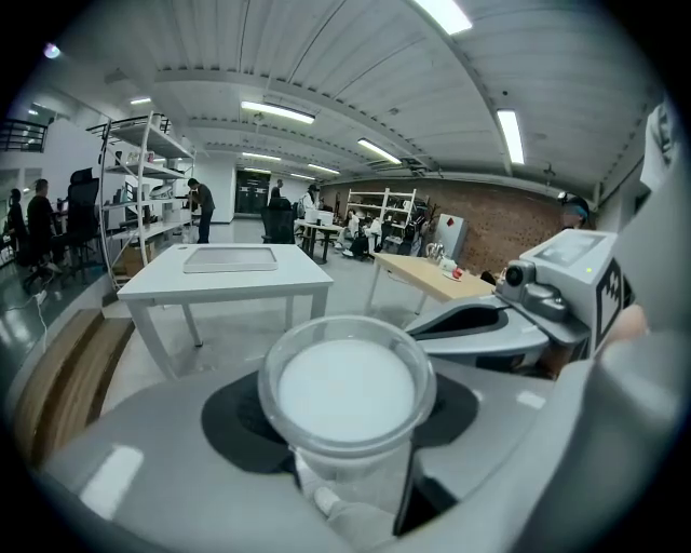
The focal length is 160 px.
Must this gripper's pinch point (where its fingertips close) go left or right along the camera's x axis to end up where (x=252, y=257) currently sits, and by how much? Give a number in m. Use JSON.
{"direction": "left", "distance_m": 0.413}

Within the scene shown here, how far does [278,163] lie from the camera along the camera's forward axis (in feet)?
17.61

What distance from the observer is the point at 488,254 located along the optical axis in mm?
2685

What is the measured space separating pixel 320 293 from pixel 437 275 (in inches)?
32.94

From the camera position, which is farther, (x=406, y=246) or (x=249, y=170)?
(x=249, y=170)

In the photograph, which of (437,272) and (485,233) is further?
(485,233)

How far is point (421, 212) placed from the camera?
290.2 centimetres

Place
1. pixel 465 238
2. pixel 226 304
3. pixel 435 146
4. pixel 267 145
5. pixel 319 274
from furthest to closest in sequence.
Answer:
pixel 267 145
pixel 465 238
pixel 435 146
pixel 226 304
pixel 319 274

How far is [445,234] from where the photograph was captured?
115.50 inches

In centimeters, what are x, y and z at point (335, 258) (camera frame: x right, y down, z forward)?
(-21.3, -38.3, 347.4)

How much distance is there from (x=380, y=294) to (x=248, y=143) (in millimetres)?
5558

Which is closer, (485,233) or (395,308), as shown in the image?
(395,308)

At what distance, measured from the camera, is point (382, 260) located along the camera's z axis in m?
1.21

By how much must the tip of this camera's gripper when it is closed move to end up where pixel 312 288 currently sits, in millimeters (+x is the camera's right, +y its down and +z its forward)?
(-130, -6, 494)

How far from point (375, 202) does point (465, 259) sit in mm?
3264

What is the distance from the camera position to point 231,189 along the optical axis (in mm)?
5117

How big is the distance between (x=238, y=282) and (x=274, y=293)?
12.6 cm

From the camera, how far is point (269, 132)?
2.77 metres

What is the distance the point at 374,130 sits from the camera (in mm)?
2214

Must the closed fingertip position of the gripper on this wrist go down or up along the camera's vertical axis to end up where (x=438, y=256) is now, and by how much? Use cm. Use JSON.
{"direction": "up", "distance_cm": 23.9}

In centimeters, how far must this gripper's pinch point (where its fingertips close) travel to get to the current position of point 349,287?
219.9

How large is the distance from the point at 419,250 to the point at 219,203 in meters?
6.99

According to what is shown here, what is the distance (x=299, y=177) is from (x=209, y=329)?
6530mm

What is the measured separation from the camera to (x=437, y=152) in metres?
2.69

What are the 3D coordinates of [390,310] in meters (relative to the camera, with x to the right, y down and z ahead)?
(0.543, 0.411, 1.899)

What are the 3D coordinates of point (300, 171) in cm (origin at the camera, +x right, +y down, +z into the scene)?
(-175.5, -416.8, 567.3)

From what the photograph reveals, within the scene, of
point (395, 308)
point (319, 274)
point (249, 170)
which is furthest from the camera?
point (249, 170)
